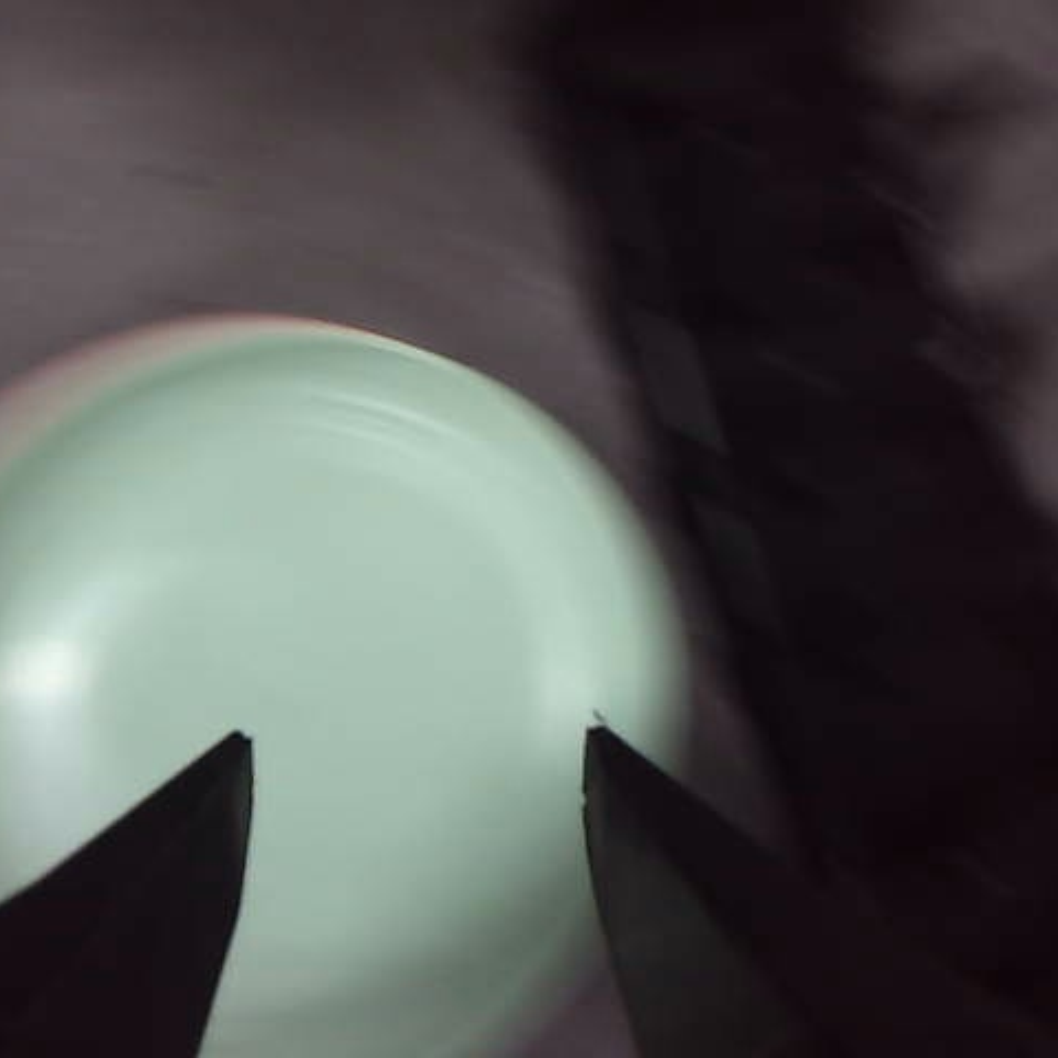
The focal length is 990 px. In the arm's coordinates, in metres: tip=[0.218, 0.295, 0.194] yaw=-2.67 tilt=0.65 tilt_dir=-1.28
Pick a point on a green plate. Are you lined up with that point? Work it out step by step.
Green plate: at (247, 664)
Where the gripper would land, going straight down: (335, 783)
Offset right in the image ~ -0.026 m
Offset up in the image ~ 0.032 m
Image right, in the arm's axes = (cos(yaw), sin(yaw)) = (cos(-2.67), sin(-2.67)) = (-0.891, -0.454)
Image up, in the arm's axes = (-sin(yaw), cos(yaw)) = (0.454, -0.891)
Move = offset right * image right + offset up * image up = -0.026 * (-0.891, -0.454) + 0.032 * (0.454, -0.891) = (0.038, -0.017) m
Goal = tip + move = (0.218, 0.295) + (0.038, -0.017) = (0.256, 0.278) m
Length of the move = sqrt(0.038**2 + (-0.017)**2) = 0.042 m
Lined up (within 0.02 m)? 0.042 >= 0.02, so no
